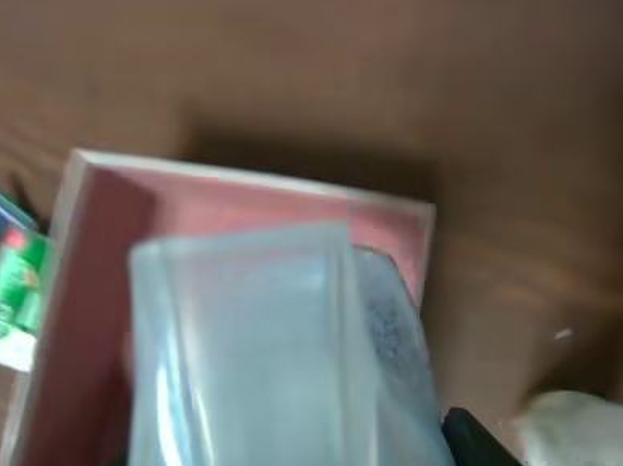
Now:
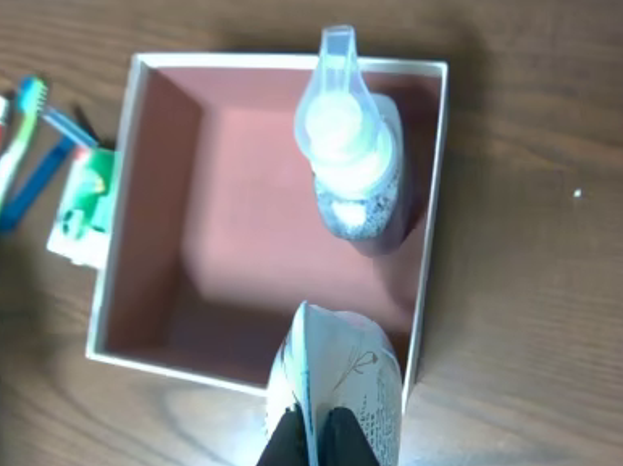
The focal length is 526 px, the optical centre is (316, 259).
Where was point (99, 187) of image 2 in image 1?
[30, 281]
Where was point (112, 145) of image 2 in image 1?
[48, 231]
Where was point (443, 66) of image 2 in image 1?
[430, 208]
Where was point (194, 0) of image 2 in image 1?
[158, 74]
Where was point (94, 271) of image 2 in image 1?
[18, 374]
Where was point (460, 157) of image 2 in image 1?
[439, 281]
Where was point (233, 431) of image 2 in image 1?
out of view
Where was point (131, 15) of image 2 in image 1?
[86, 82]
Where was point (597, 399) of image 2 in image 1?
out of view
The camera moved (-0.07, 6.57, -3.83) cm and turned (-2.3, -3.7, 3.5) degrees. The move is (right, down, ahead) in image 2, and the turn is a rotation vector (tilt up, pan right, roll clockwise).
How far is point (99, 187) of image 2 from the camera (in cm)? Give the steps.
Match in image 1: (30, 281)
Lens distortion: small
Without the rotation = (30, 281) rotated by (2.3, 3.7, -3.5) degrees = (74, 275)
Disparity in y = 275 - 187 = 88 px
Pixels from centre = 275 - 259 = 16 px
Depth = (focal length * move down - pixels from centre * move ahead) / disparity = (526 * 6.57 - 16 * (-3.83)) / 88 = (3455.82 - (-61.28)) / 88 = 3517.1 / 88 = 40.0 cm
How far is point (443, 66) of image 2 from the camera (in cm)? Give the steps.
Match in image 1: (430, 208)
Lens distortion: small
Without the rotation = (430, 208) rotated by (2.3, 3.7, -3.5) degrees = (463, 178)
Disparity in y = 178 - 66 = 112 px
Pixels from centre = 178 - 259 = -81 px
Depth = (focal length * move down - pixels from centre * move ahead) / disparity = (526 * 6.57 - (-81) * (-3.83)) / 112 = (3455.82 - 310.23) / 112 = 3145.59 / 112 = 28.1 cm
